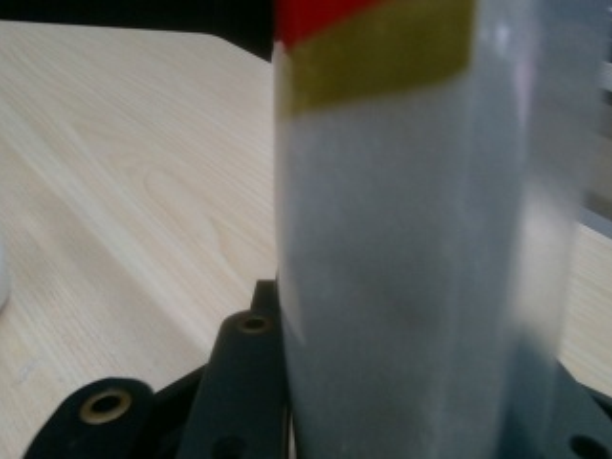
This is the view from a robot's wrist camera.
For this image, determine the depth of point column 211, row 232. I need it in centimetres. Approximately 26.6 centimetres.
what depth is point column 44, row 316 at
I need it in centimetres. That's 18.7 centimetres.
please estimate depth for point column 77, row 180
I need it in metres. I'd say 0.274 metres.
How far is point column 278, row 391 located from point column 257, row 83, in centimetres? approx 50.9 centimetres
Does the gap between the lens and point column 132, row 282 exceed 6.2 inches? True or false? True.
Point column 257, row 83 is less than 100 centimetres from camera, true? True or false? True.
